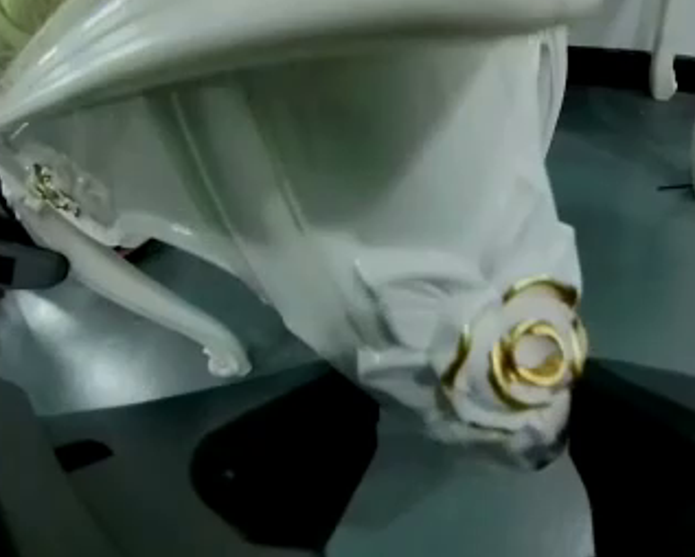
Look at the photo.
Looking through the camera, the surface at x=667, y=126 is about 42.4 cm away.
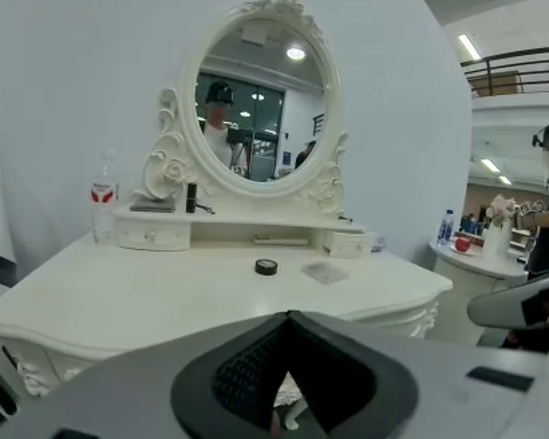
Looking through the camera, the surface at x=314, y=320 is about 9.7 cm away.
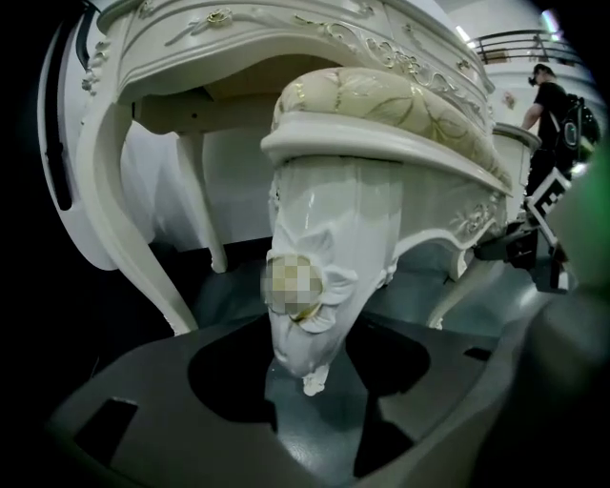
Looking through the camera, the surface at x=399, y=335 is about 4.9 cm away.
